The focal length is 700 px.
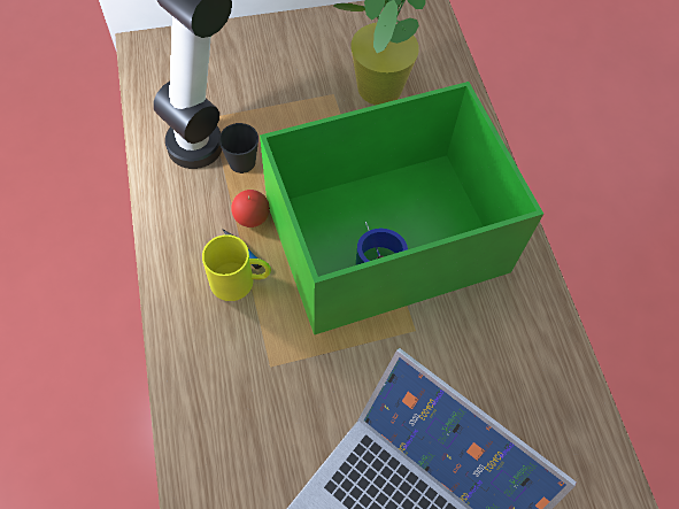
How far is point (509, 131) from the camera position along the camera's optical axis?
100.35 inches

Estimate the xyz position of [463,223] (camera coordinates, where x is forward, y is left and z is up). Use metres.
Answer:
(1.404, -0.248, 0.062)

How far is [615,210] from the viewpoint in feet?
7.89

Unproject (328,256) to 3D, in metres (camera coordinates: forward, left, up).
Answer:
(1.359, 0.022, -0.004)

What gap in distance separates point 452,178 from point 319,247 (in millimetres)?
318

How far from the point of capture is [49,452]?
1.97 m

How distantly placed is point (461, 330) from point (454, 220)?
0.23 meters

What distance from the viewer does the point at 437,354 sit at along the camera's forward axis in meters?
1.28

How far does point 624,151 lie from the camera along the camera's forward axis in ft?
8.29

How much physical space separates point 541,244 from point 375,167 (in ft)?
1.19

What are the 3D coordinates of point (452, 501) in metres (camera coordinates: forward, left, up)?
(1.148, -0.182, -0.400)

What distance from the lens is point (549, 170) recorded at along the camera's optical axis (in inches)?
97.40

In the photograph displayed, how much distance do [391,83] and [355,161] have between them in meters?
0.20

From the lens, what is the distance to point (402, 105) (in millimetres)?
1272

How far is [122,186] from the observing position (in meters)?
2.38

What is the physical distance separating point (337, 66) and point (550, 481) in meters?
0.99

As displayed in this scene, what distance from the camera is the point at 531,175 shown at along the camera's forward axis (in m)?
2.46
